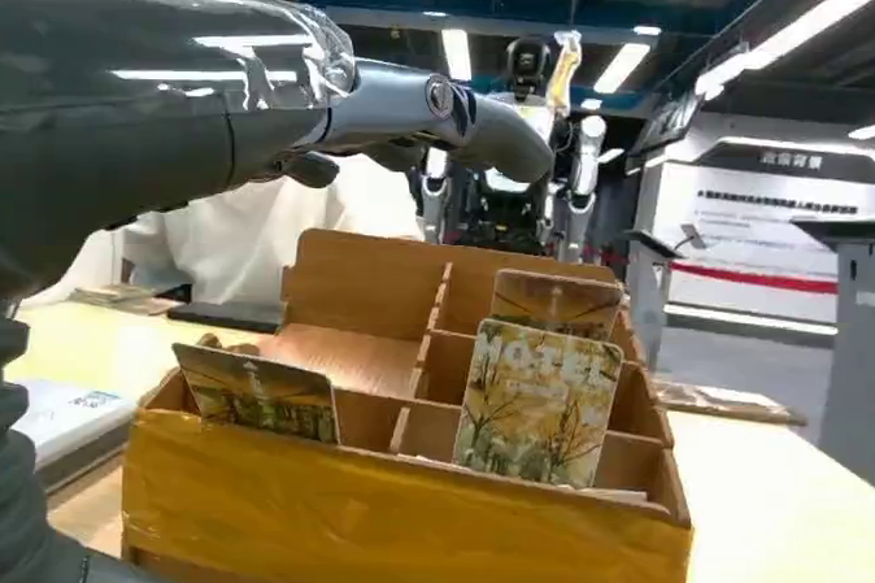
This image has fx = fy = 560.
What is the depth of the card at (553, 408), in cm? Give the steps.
Physical span ≈ 5.3 cm
Edge pixels: (465, 390), (606, 420)
Span in the image = sqrt((606 - 465)^2 + (420 - 390)^2) = 144 px
Depth = focal length * physical span / span in the image = 560 * 5.3 / 144 = 20.6 cm
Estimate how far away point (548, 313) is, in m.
0.247
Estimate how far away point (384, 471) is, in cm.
19.3
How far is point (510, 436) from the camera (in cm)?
21.2
